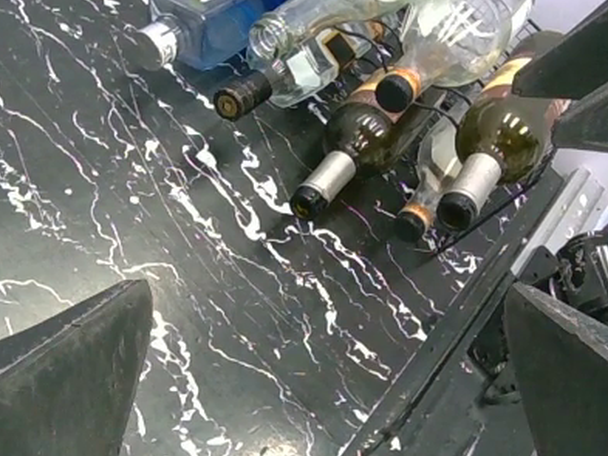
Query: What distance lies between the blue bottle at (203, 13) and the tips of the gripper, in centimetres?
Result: 40.5cm
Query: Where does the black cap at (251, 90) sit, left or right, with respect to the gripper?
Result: left
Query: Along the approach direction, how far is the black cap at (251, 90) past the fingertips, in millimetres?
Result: 320mm
